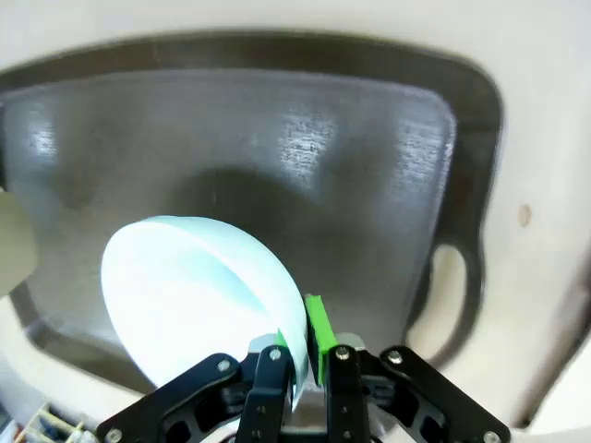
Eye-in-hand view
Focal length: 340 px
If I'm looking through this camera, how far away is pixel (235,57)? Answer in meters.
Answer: I'd estimate 0.157 meters.
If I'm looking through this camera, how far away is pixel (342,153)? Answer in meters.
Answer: I'd estimate 0.179 meters.
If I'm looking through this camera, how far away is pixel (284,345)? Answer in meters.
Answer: I'd estimate 0.126 meters.
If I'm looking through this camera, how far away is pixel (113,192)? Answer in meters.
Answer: I'd estimate 0.208 meters.
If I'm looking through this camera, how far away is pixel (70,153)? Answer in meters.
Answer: I'd estimate 0.202 meters.
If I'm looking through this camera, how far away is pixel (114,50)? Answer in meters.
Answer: I'd estimate 0.149 meters.
